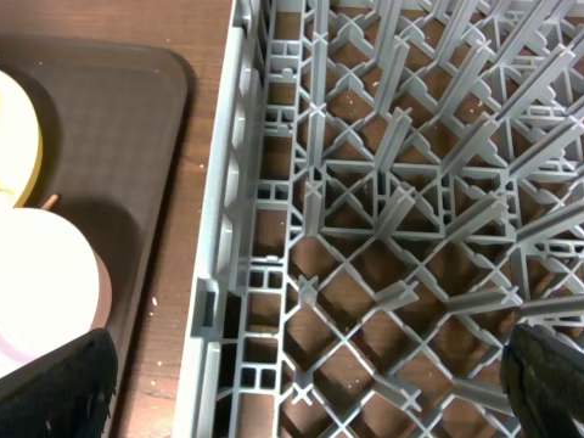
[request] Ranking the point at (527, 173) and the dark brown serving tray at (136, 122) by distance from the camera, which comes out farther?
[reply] the dark brown serving tray at (136, 122)
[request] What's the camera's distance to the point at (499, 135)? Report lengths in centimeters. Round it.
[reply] 32 cm
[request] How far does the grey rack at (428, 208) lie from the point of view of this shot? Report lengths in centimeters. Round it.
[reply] 30 cm
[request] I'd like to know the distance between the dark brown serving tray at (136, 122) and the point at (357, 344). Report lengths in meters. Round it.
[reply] 0.26 m
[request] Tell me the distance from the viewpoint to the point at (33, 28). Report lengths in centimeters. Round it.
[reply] 38 cm
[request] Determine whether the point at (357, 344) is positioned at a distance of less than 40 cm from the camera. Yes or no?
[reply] yes
